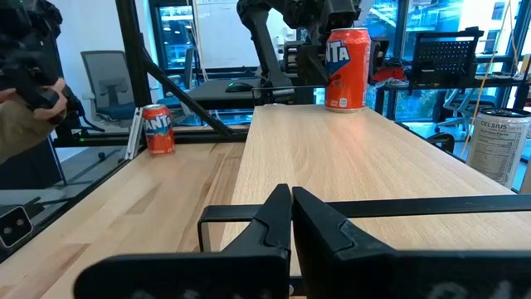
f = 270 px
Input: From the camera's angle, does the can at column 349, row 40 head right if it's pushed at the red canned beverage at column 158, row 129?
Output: No.
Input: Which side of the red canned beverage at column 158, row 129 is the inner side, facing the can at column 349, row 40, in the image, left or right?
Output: Right.
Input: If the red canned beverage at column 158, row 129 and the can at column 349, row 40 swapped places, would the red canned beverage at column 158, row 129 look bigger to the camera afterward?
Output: Yes.
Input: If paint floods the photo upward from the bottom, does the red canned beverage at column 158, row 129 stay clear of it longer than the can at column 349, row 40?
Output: No.
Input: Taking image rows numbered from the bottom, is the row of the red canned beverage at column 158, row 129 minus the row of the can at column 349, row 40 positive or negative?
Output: Negative.
